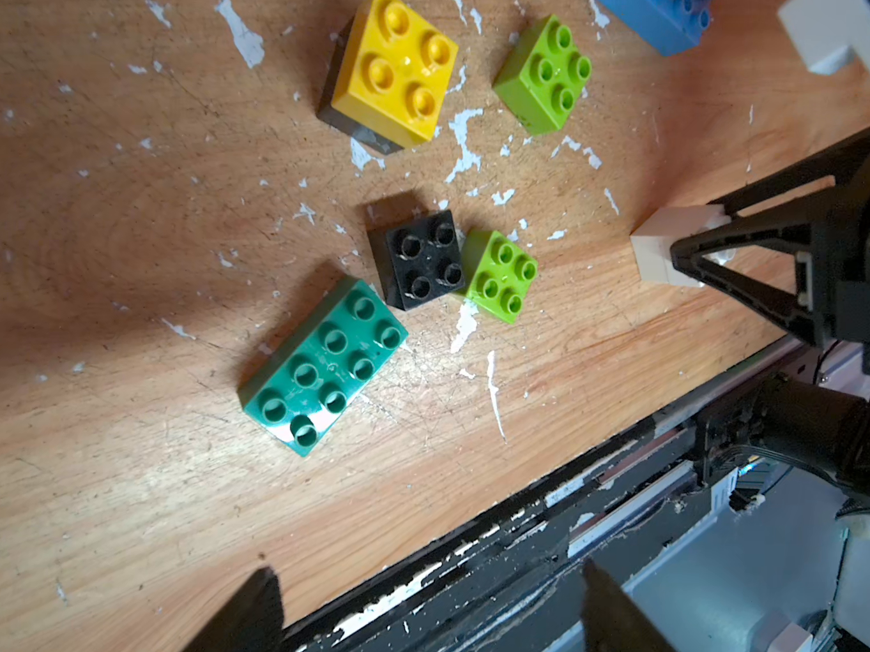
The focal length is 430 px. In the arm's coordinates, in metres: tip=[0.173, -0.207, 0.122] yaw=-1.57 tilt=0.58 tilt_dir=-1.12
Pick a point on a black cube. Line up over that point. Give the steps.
Black cube: pixel (418, 258)
Spot straight below the gripper: (313, 438)
Gap right in the picture ≈ 0.048 m
Gap up in the picture ≈ 0.064 m
Picture right, in the arm's axes = (cos(yaw), sin(yaw)) = (cos(-1.57), sin(-1.57)) = (0.001, -1.000)
Picture up, in the arm's axes = (-sin(yaw), cos(yaw)) = (1.000, 0.001)
Move = gap right * picture right + gap up * picture up = 0.048 * (0.001, -1.000) + 0.064 * (1.000, 0.001) = (0.064, -0.048) m
New position = tip + move = (0.173, -0.207) + (0.064, -0.048) = (0.237, -0.255) m
Distance to move = sqrt(0.064^2 + (-0.048)^2) = 0.080 m
Lined up before the move (within 0.02 m)? 0.080 >= 0.02, so no
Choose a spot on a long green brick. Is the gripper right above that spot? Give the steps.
Long green brick: pixel (324, 365)
Spot straight below the gripper: (313, 438)
Gap right in the picture ≈ 0.007 m
Gap up in the picture ≈ 0.026 m
Picture right, in the arm's axes = (cos(yaw), sin(yaw)) = (cos(-1.57), sin(-1.57)) = (0.001, -1.000)
Picture up, in the arm's axes = (-sin(yaw), cos(yaw)) = (1.000, 0.001)
Move = gap right * picture right + gap up * picture up = 0.007 * (0.001, -1.000) + 0.026 * (1.000, 0.001) = (0.026, -0.007) m
New position = tip + move = (0.173, -0.207) + (0.026, -0.007) = (0.199, -0.214) m
Distance to move = sqrt(0.026^2 + (-0.007)^2) = 0.027 m
Lined up (within 0.02 m)? 0.027 >= 0.02, so no
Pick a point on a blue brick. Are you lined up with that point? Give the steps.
Blue brick: pixel (660, 6)
Spot straight below the gripper: (313, 438)
Gap right in the picture ≈ 0.183 m
Gap up in the picture ≈ 0.176 m
Picture right, in the arm's axes = (cos(yaw), sin(yaw)) = (cos(-1.57), sin(-1.57)) = (0.001, -1.000)
Picture up, in the arm's axes = (-sin(yaw), cos(yaw)) = (1.000, 0.001)
Move = gap right * picture right + gap up * picture up = 0.183 * (0.001, -1.000) + 0.176 * (1.000, 0.001) = (0.176, -0.183) m
New position = tip + move = (0.173, -0.207) + (0.176, -0.183) = (0.349, -0.390) m
Distance to move = sqrt(0.176^2 + (-0.183)^2) = 0.254 m
Lined up (within 0.02 m)? 0.254 >= 0.02, so no
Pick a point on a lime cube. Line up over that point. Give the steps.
Lime cube: pixel (501, 276)
Spot straight below the gripper: (313, 438)
Gap right in the picture ≈ 0.092 m
Gap up in the picture ≈ 0.055 m
Picture right, in the arm's axes = (cos(yaw), sin(yaw)) = (cos(-1.57), sin(-1.57)) = (0.001, -1.000)
Picture up, in the arm's axes = (-sin(yaw), cos(yaw)) = (1.000, 0.001)
Move = gap right * picture right + gap up * picture up = 0.092 * (0.001, -1.000) + 0.055 * (1.000, 0.001) = (0.055, -0.092) m
New position = tip + move = (0.173, -0.207) + (0.055, -0.092) = (0.228, -0.299) m
Distance to move = sqrt(0.055^2 + (-0.092)^2) = 0.107 m
Lined up before the move (within 0.02 m)? 0.107 >= 0.02, so no
